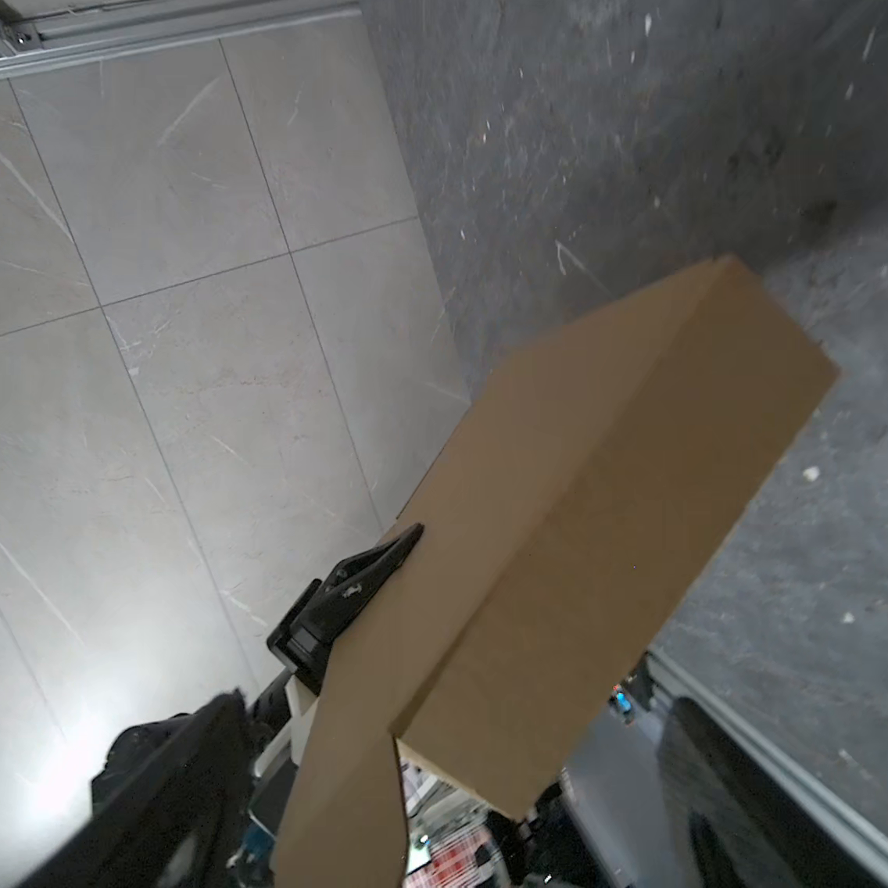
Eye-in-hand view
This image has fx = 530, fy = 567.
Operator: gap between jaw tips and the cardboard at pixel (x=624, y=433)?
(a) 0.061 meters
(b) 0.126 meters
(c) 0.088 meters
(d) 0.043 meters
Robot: (c)
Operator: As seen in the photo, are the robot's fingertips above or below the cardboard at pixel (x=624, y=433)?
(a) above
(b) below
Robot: (b)
